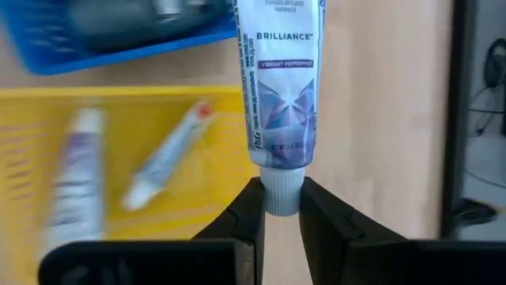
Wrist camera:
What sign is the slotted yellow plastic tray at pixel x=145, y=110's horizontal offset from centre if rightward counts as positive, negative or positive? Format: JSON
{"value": "negative"}
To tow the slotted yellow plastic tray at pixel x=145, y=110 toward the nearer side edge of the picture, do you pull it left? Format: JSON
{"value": "yes"}
